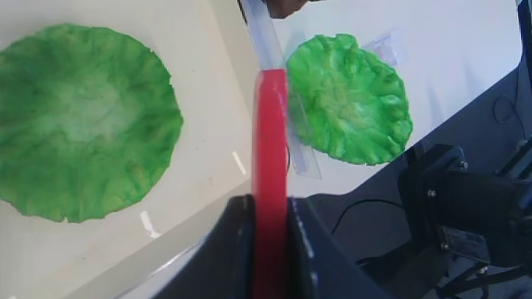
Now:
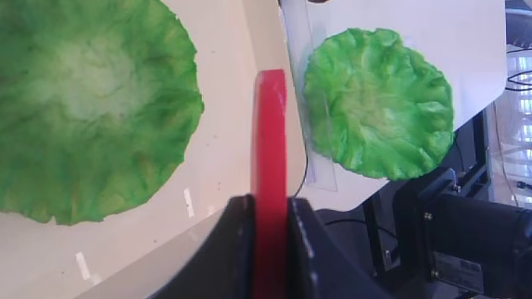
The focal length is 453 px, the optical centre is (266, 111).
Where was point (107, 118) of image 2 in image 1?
[101, 138]
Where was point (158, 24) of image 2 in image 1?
[136, 58]
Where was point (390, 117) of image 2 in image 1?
[360, 109]
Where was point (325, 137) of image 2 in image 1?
[307, 131]
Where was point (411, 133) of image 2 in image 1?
[379, 123]
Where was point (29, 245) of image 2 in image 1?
[54, 239]
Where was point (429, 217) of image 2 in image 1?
[432, 194]
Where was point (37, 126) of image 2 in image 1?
[46, 150]
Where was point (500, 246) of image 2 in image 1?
[498, 218]
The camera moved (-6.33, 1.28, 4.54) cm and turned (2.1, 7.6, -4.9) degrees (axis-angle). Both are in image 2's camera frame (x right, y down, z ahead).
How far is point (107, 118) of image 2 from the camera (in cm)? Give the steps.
In image 1: (101, 138)
Lens distortion: small
Corrected for the turn = (101, 138) rotated by (-2.1, -7.6, 4.9) degrees = (26, 139)
Disparity in x = 26 - 107 = -81 px
Pixels from centre = 26 - 266 = -240 px
Depth = (focal length * move right - pixels from centre * move ahead) / disparity = (453 * (-6.33) - (-240) * 4.54) / (-81) = (-2867.49 - (-1089.6)) / (-81) = -1777.89 / (-81) = 21.9 cm
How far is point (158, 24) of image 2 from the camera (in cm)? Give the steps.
In image 1: (136, 58)
Lens distortion: small
Corrected for the turn = (136, 58) rotated by (-2.1, -7.6, 4.9) degrees = (73, 59)
Disparity in x = 73 - 158 = -85 px
Pixels from centre = 73 - 266 = -193 px
Depth = (focal length * move right - pixels from centre * move ahead) / disparity = (453 * (-6.33) - (-193) * 4.54) / (-85) = (-2867.49 - (-876.22)) / (-85) = -1991.27 / (-85) = 23.4 cm
